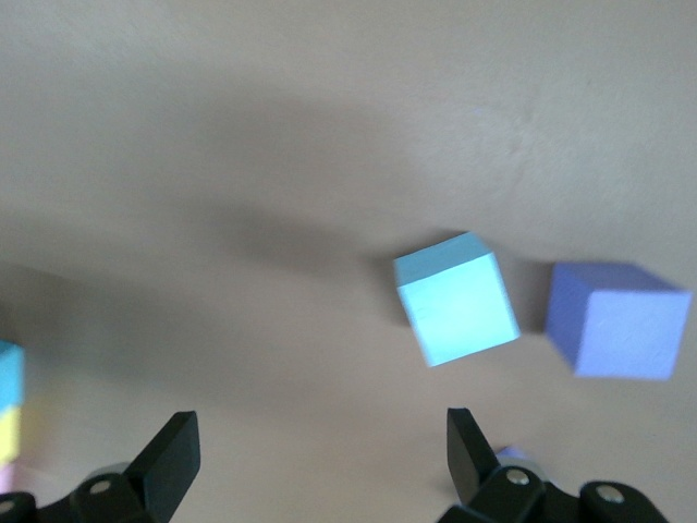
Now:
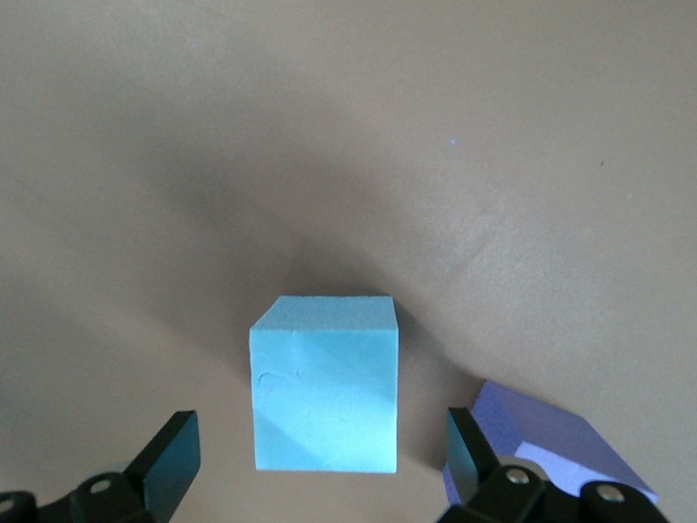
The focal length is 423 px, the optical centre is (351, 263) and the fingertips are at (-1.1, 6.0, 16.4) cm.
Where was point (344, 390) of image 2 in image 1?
[469, 301]
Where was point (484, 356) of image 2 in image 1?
[548, 247]
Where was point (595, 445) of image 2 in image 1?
[644, 277]
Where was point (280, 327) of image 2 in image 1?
[416, 278]
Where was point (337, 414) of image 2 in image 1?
[469, 318]
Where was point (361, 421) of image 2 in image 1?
[484, 316]
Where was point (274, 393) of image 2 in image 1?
[429, 319]
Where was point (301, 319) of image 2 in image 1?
[423, 269]
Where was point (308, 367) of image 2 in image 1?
[444, 296]
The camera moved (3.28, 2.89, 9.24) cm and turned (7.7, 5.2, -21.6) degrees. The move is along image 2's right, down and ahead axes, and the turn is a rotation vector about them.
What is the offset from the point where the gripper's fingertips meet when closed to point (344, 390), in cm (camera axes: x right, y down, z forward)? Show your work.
Match in image 1: (469, 301)
Lens distortion: small
Corrected for the turn = (469, 301) rotated by (-7.7, -5.2, 21.6) degrees = (399, 391)
Parallax in x = 399 - 344 = 55 px
Pixels from centre = 399 - 351 = 48 px
Depth = (focal length * move right - pixels from centre * move ahead) / parallax = (423 * 3.28 - 48 * 9.24) / 55 = (1387.44 - 443.52) / 55 = 943.92 / 55 = 17.2 cm
Right of the camera = (x - centre x) * depth / focal length = (344 - 351) * 17.2 / 423 = -0.3 cm
Down from the camera = (y - centre y) * depth / focal length = (390 - 263) * 17.2 / 423 = 5.2 cm
Offset = (right, down, depth) - fingertips = (-0.3, 5.2, 17.2) - (-1.1, 6.0, 16.4) = (0.8, -0.8, 0.8) cm
If I closed now, would that point be between the fingertips? maybe
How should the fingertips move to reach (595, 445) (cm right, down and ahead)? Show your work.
Match in image 1: (644, 277)
Lens distortion: small
Corrected for the turn = (644, 277) rotated by (-7.7, -5.2, 21.6) degrees = (564, 429)
Parallax in x = 564 - 595 = -31 px
Pixels from centre = 564 - 351 = 213 px
Depth = (focal length * move right - pixels from centre * move ahead) / parallax = (423 * 3.28 - 213 * 9.24) / (-31) = (1387.44 - 1968.12) / (-31) = -580.68 / (-31) = 18.7 cm
Right of the camera = (x - centre x) * depth / focal length = (595 - 351) * 18.7 / 423 = 10.8 cm
Down from the camera = (y - centre y) * depth / focal length = (445 - 263) * 18.7 / 423 = 8.0 cm
Offset = (right, down, depth) - fingertips = (10.8, 8.0, 18.7) - (-1.1, 6.0, 16.4) = (11.9, 2.0, 2.3) cm
If I closed now, would that point be between the fingertips? no
